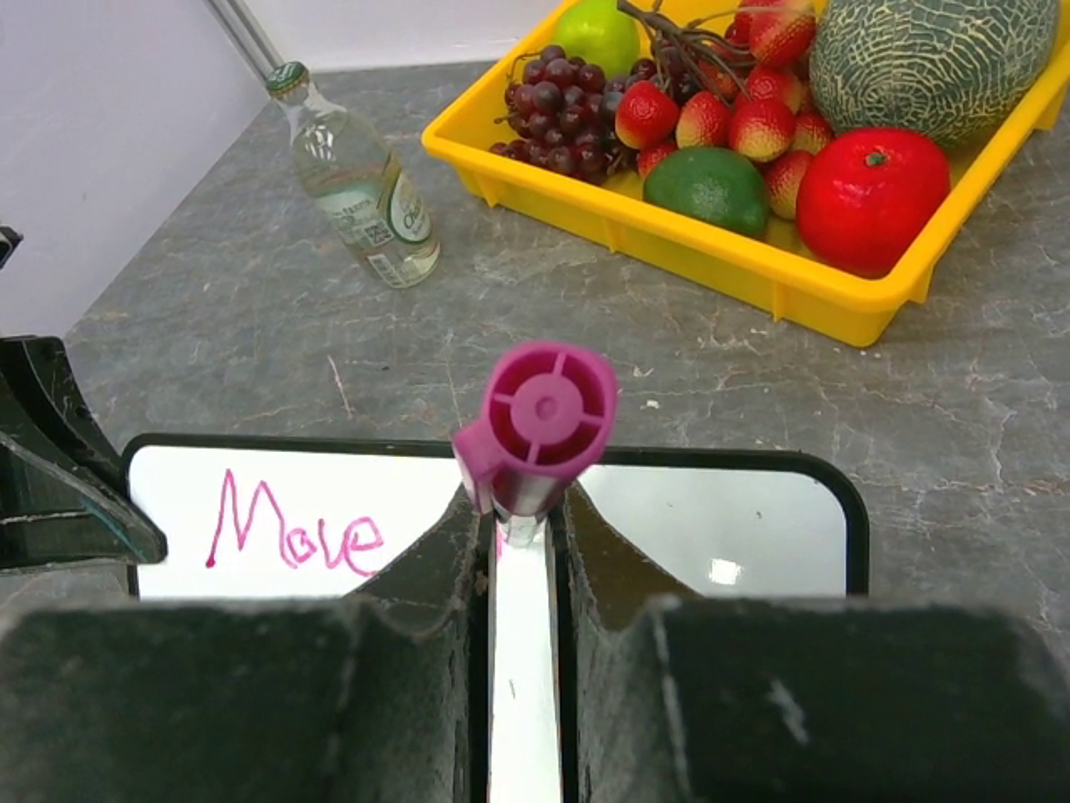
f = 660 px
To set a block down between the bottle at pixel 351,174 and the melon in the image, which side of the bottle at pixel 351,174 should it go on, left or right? right
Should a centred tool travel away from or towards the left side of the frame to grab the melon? away from
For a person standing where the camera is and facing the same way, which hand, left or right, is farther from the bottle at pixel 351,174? right
